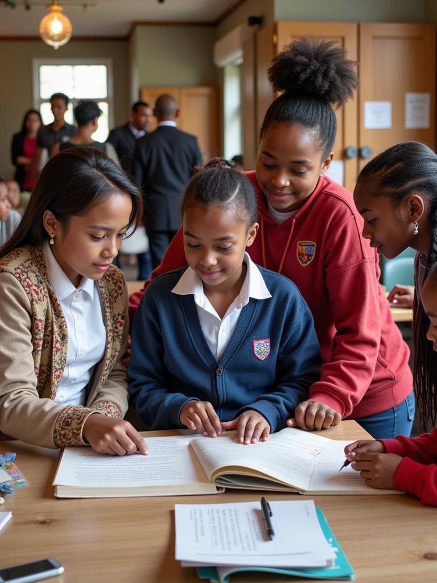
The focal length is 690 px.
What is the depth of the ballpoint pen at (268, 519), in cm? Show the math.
Edge pixels: (264, 497), (271, 540)
Real span across the line of sight ≈ 6.3 cm
Apparent span = √((271 − 264)² + (540 − 497)²) = 44 px
Distance from the camera = focal length × real span / apparent span = 690 × 6.3 / 44 = 98.8 cm
